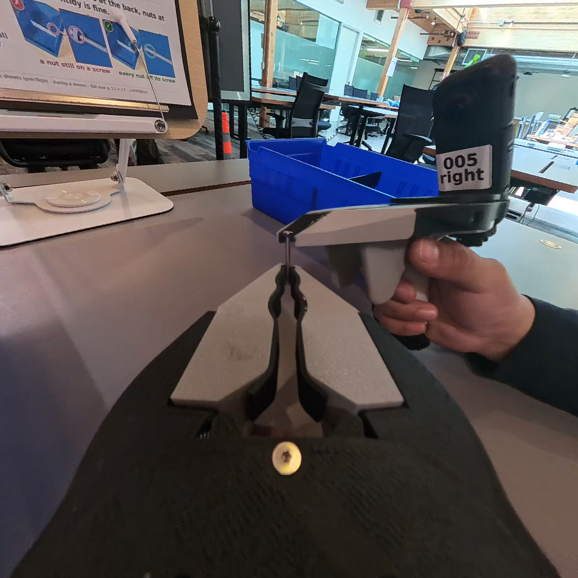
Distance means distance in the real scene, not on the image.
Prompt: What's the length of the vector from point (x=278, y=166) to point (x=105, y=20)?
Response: 214 mm

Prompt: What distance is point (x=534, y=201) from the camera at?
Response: 1341 mm

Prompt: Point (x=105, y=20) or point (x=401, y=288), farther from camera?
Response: point (x=105, y=20)

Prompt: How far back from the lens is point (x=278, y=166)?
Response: 347 mm

